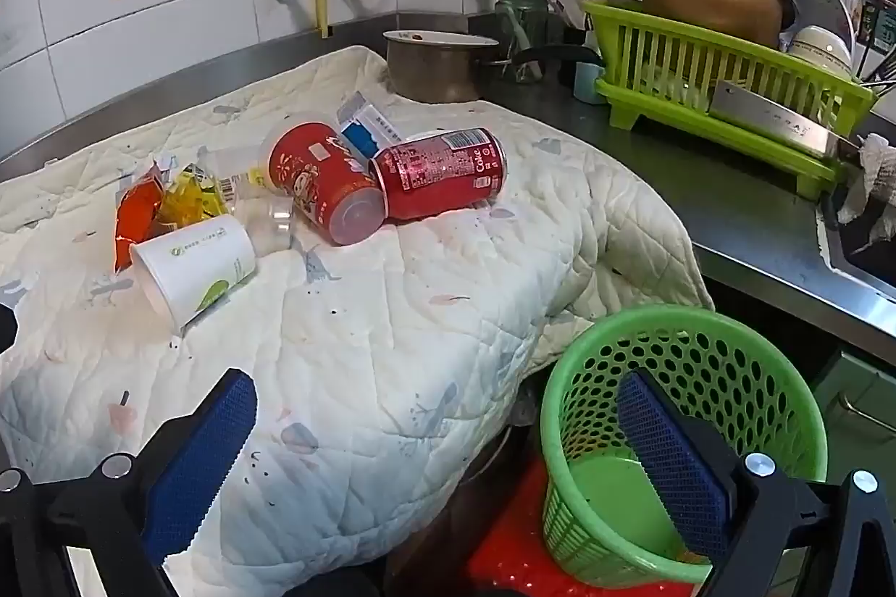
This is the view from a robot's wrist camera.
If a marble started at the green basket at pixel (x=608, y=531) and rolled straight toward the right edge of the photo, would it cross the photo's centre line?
no
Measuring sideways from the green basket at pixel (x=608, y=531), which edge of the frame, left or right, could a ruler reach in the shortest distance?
right
